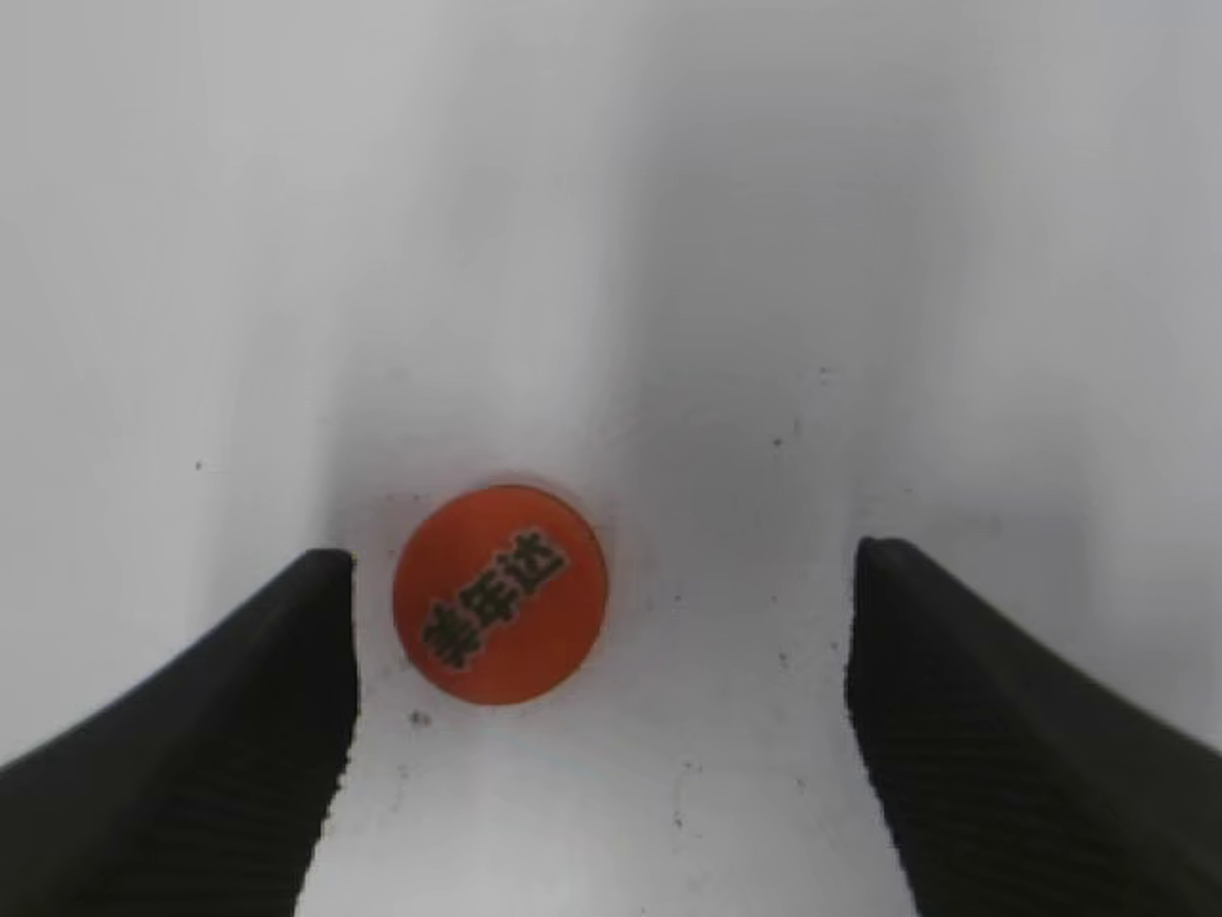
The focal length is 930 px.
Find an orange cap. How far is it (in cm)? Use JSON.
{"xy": [503, 572], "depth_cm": 13.8}
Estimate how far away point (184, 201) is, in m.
0.146
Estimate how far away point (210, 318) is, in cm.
14.6
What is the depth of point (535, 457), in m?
0.144
